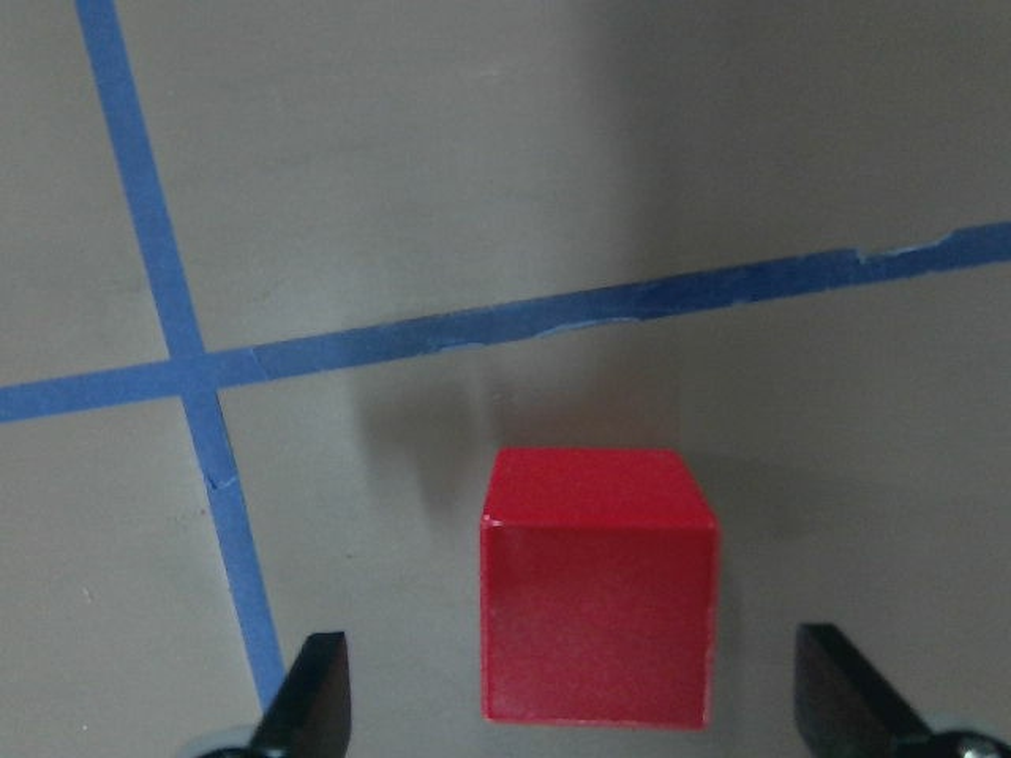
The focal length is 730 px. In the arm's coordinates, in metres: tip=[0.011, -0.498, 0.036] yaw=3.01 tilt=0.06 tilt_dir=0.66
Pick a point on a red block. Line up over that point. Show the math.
Red block: pixel (597, 537)
Going straight down, the gripper lands at: (566, 644)
Gap right in the picture ≈ 0.006 m
Gap up in the picture ≈ 0.028 m
Picture right, in the arm's axes = (cos(yaw), sin(yaw)) = (cos(3.01), sin(3.01)) = (-0.991, 0.131)
Picture up, in the arm's axes = (-sin(yaw), cos(yaw)) = (-0.131, -0.991)
Move = gap right * picture right + gap up * picture up = 0.006 * (-0.991, 0.131) + 0.028 * (-0.131, -0.991) = (-0.010, -0.027) m
New position = tip + move = (0.011, -0.498) + (-0.010, -0.027) = (0.001, -0.525) m
Distance to move = sqrt((-0.010)^2 + (-0.027)^2) = 0.029 m
Lined up before moving (within 0.02 m)? 0.029 >= 0.02, so no
